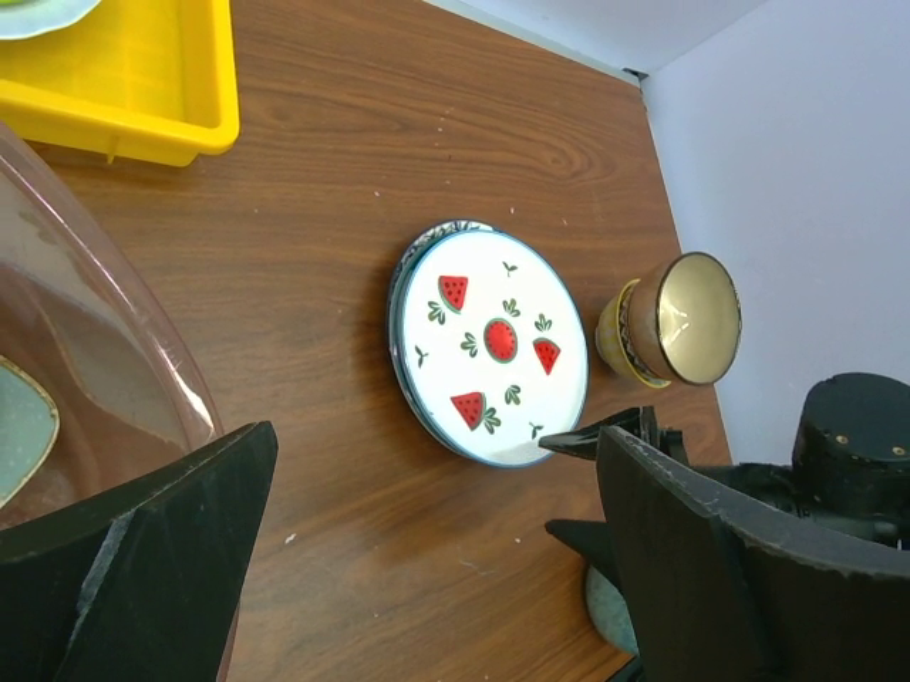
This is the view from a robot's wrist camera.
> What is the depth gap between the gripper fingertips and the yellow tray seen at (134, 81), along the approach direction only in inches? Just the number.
11.6
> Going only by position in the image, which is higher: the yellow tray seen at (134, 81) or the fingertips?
the yellow tray seen at (134, 81)
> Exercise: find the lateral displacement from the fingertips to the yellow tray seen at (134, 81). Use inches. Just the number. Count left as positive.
+8.2
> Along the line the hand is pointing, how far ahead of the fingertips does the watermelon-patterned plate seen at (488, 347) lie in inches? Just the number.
9.3
